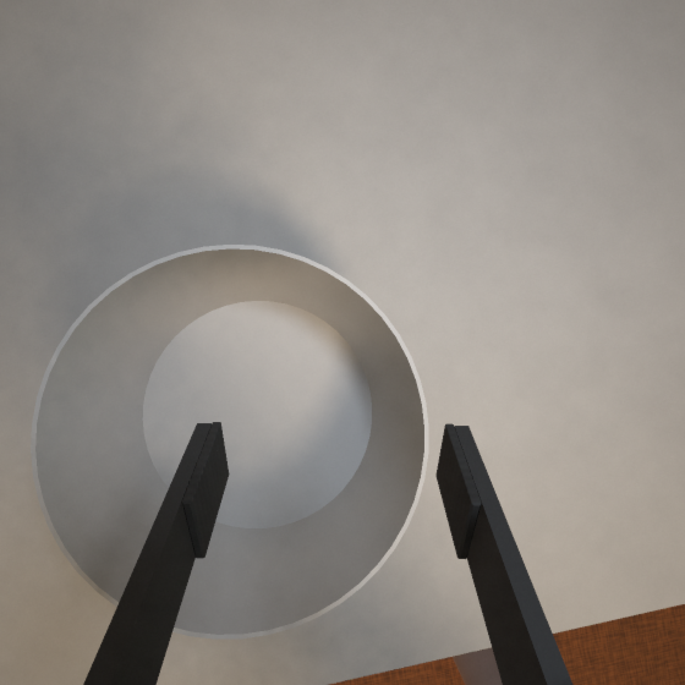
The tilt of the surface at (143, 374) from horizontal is 78°.
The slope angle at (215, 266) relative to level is 83°.
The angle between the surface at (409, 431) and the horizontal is 83°.
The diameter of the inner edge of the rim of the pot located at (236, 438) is 0.22 metres.
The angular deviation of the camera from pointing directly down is 4°.
